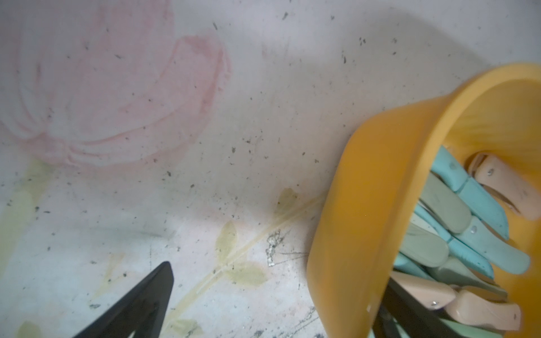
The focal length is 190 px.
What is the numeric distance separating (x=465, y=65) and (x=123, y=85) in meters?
0.24

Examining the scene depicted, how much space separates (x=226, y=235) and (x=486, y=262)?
21.3 centimetres

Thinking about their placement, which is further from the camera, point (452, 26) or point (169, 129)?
point (452, 26)

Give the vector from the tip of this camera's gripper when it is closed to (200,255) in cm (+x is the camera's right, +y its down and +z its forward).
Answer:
(-4.3, 0.3, 2.4)

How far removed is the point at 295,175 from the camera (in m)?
0.13

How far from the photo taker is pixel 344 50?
12.2cm

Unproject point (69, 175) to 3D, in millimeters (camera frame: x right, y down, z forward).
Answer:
(-103, 5, 98)

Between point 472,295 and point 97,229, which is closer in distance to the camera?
point 97,229

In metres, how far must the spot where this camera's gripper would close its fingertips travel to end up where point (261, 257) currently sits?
0.04

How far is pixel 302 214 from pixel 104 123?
0.12m

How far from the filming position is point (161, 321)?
85 millimetres

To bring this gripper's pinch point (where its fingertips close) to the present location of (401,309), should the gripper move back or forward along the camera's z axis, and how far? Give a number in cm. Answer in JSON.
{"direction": "back", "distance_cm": 2.8}

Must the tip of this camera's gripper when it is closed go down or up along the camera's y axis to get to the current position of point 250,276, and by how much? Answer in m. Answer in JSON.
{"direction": "down", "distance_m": 0.020}

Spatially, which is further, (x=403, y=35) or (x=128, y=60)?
(x=403, y=35)

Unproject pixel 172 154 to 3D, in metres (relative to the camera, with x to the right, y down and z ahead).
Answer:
(-0.054, -0.006, 0.108)

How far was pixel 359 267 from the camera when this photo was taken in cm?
7.5

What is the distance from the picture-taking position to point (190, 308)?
12.3cm

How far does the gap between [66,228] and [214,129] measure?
0.09 meters

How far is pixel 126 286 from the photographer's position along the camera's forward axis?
112mm

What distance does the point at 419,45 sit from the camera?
0.13 metres

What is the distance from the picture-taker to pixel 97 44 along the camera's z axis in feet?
0.31

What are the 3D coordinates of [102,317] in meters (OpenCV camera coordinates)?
(-0.055, 0.048, 0.063)

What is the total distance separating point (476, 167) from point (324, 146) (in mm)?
127

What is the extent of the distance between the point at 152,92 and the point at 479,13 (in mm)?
236

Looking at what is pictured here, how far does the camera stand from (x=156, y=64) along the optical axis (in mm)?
100
